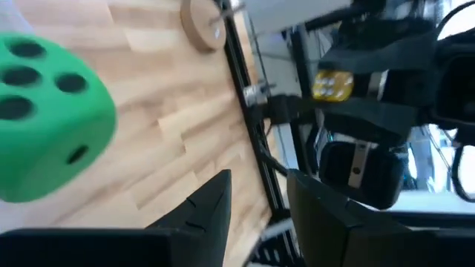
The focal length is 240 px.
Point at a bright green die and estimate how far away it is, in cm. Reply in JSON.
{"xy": [58, 110], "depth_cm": 13.6}
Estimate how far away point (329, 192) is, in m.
0.08
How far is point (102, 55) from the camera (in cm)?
39.8
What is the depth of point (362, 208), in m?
0.07
